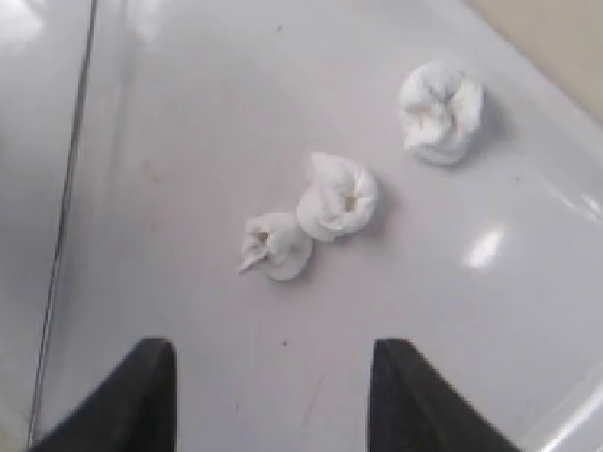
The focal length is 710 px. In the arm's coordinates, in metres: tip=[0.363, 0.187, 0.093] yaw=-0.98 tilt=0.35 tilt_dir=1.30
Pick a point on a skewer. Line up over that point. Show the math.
Skewer: at (74, 145)
Spot straight below the gripper: (348, 274)
Error right in the picture ≈ -0.092 m
Error up in the picture ≈ 0.037 m
Picture right, in the arm's axes = (cos(yaw), sin(yaw)) = (cos(-0.98), sin(-0.98)) = (0.557, -0.830)
Picture up, in the arm's axes = (-sin(yaw), cos(yaw)) = (0.830, 0.557)
Move = error right · picture right + error up · picture up = -0.092 · (0.557, -0.830) + 0.037 · (0.830, 0.557) = (-0.021, 0.097) m
Goal = tip + move = (0.363, 0.187) + (-0.021, 0.097) = (0.342, 0.284) m
Length of the move = √((-0.021)² + 0.097²) = 0.099 m
Lined up to begin with (within 0.02 m)? 0.099 ≥ 0.02, so no
